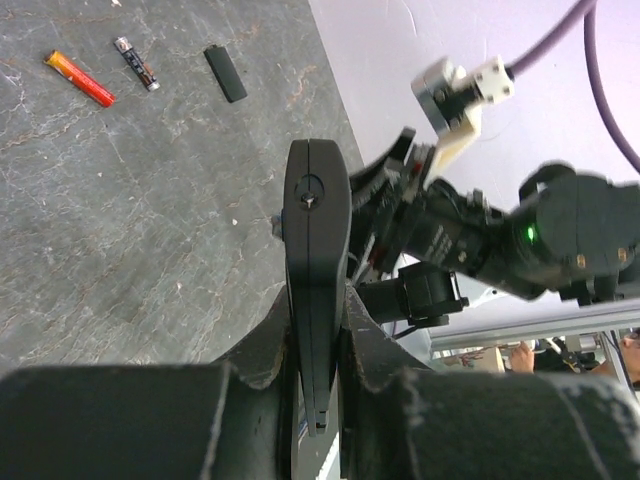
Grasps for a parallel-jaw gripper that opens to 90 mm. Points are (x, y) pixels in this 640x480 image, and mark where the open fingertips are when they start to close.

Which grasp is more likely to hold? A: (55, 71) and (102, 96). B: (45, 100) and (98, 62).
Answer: B

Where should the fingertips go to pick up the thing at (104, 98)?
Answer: [[71, 98], [85, 69]]

